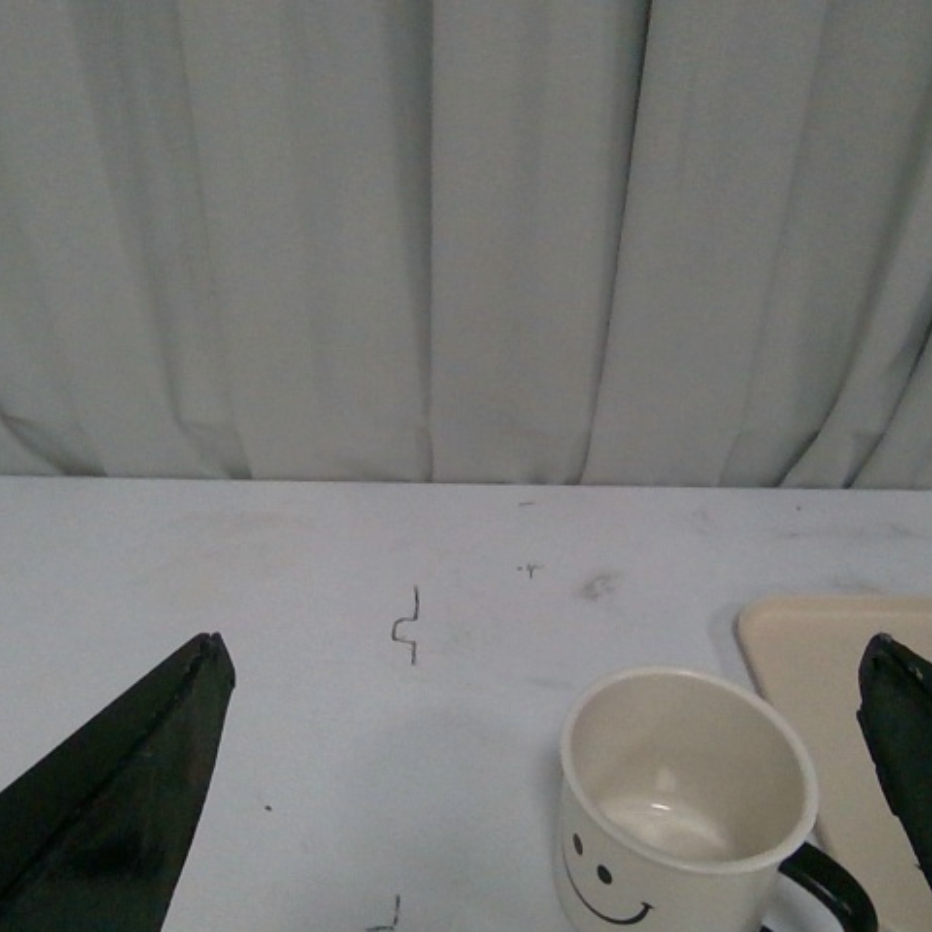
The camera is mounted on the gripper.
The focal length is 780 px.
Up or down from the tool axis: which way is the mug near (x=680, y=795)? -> Down.
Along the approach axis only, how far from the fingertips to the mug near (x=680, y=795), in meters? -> Approximately 0.167 meters.
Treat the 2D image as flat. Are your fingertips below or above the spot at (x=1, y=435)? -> Below.
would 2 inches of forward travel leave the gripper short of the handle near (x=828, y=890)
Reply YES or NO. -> YES.
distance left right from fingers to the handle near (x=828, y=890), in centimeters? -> 12.2 centimeters to the right.
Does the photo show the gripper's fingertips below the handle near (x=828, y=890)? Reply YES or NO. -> NO.
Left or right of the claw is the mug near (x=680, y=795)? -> Right.
